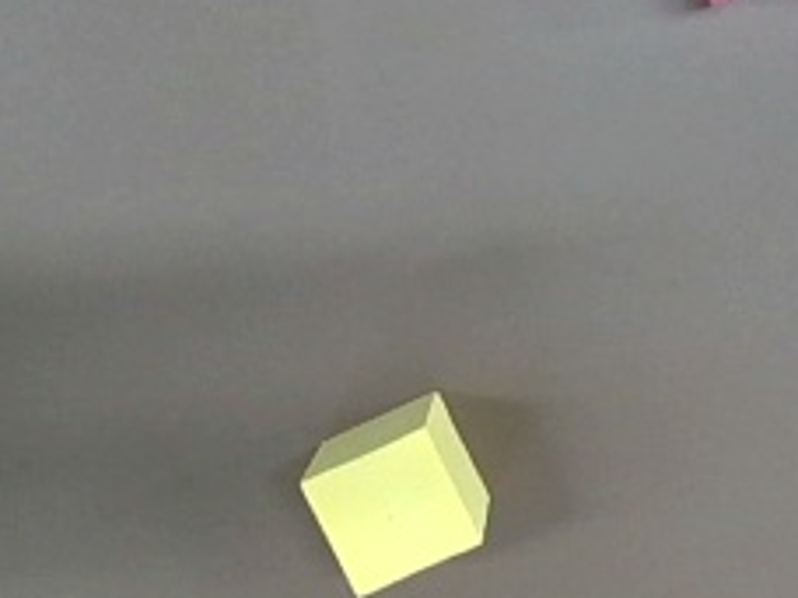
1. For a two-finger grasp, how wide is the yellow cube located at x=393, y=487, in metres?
0.071 m wide.
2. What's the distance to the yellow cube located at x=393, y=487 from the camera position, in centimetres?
The depth is 59.8 cm.
